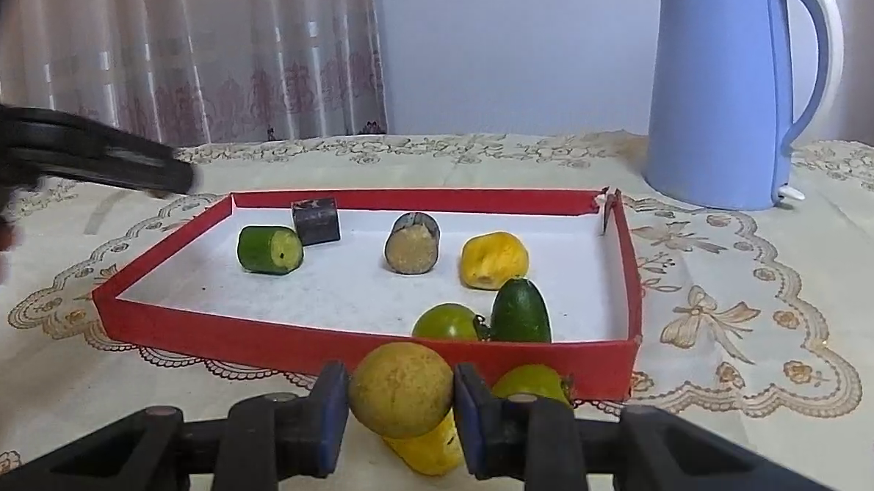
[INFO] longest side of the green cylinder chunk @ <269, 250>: 4.7 centimetres.
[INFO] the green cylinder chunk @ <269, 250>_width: 3.4 centimetres.
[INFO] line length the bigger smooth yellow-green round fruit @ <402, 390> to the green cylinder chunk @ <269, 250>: 26.2 centimetres.
